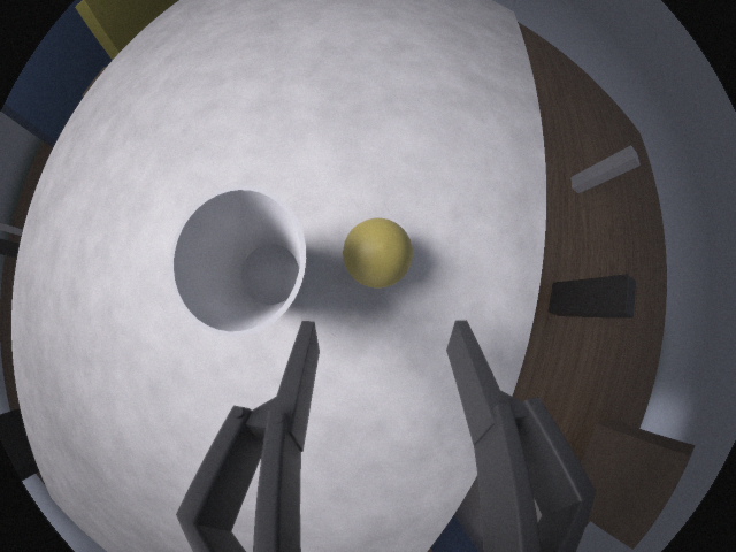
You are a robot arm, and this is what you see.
Distance (the surface at (230, 171), the surface at (603, 242)) (mm) ... 2557
the surface at (616, 374) camera range (mm) ... 1429
more distant of the surface at (262, 283) / the ball seen at (377, 253) ... surface at (262, 283)
the surface at (214, 139) depth estimate (mm) ... 219
nearest to cam (the surface at (603, 242)|the surface at (230, 171)) ... surface at (230, 171)
est. distance the surface at (262, 283) to the ball seen at (377, 253) (mm) ... 110
the surface at (221, 252) vs the surface at (488, 291) farther ... surface at (488, 291)
Euclidean distance the surface at (214, 139) to the surface at (616, 374) (mm) ... 3070
